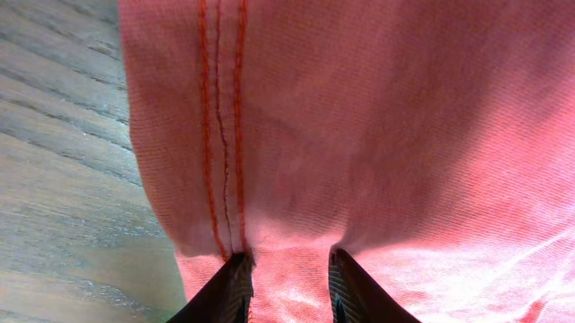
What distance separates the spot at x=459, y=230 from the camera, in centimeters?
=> Roughly 9.0 cm from the viewpoint.
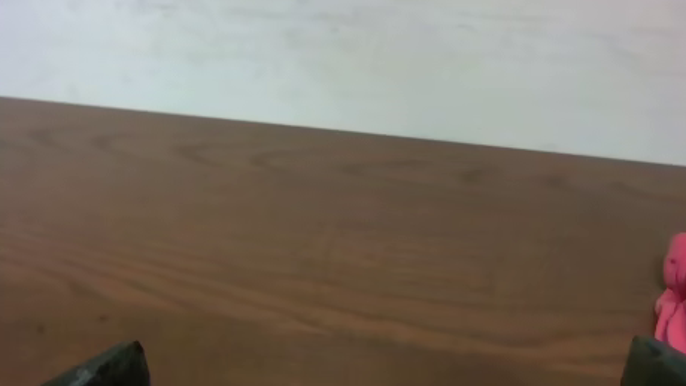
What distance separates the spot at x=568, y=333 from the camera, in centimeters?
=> Roughly 32.4 cm from the viewpoint.
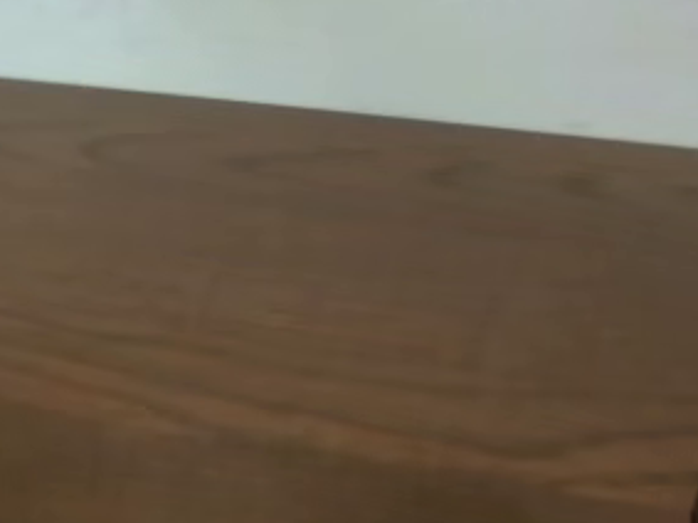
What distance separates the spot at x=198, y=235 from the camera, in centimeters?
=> Roughly 45.5 cm from the viewpoint.
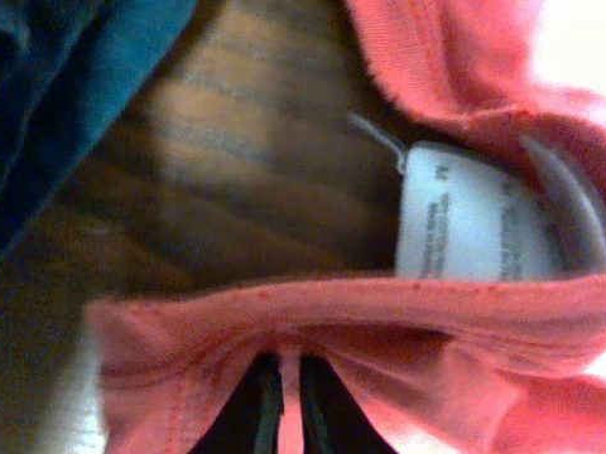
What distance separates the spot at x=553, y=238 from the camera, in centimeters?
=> Roughly 9.4 cm from the viewpoint.
